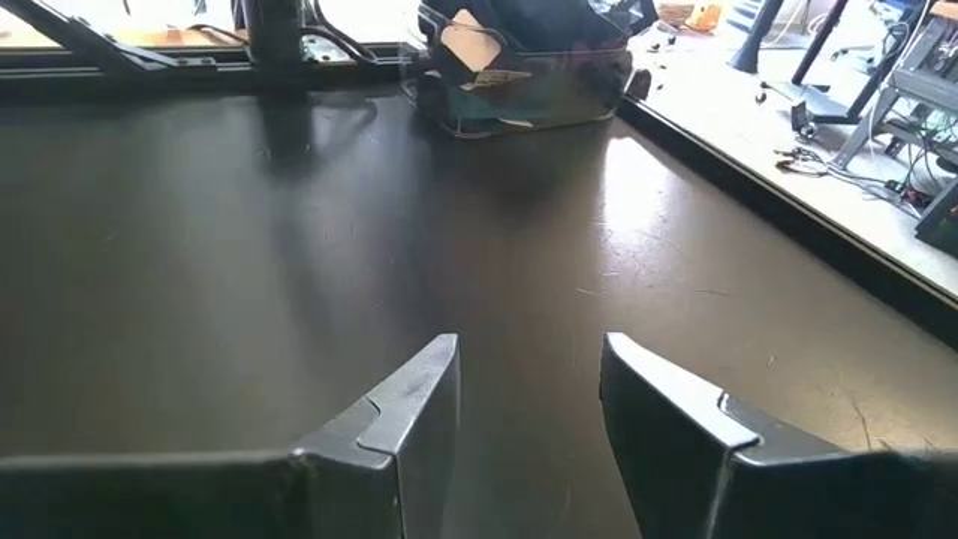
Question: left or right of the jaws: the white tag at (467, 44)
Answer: Pretty sure it's left.

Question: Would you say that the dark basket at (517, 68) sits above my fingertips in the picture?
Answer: Yes.

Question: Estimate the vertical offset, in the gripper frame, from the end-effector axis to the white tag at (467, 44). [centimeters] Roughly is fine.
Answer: You'd move 9 cm up.

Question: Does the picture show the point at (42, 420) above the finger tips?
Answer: No.

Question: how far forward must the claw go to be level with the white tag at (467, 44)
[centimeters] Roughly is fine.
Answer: That'd be 39 cm.

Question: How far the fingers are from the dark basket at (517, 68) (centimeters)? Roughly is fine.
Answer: My estimate: 42 cm.

